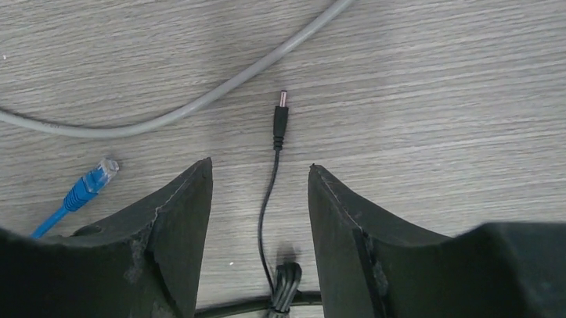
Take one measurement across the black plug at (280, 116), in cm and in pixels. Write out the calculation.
Actual size: about 3.5 cm
Endpoints: (277, 150), (283, 91)
Size in pixels = sqrt((283 - 277)^2 + (150 - 91)^2) = 59 px
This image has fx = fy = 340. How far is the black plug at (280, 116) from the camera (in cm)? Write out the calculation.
Distance = focal length * actual size / size in pixels = 340 * 3.5 / 59 = 20.2 cm
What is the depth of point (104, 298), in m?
0.057
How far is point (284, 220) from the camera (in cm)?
21.7
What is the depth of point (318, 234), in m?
0.118
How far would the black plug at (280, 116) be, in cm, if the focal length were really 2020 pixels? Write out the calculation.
Distance = focal length * actual size / size in pixels = 2020 * 3.5 / 59 = 119.8 cm
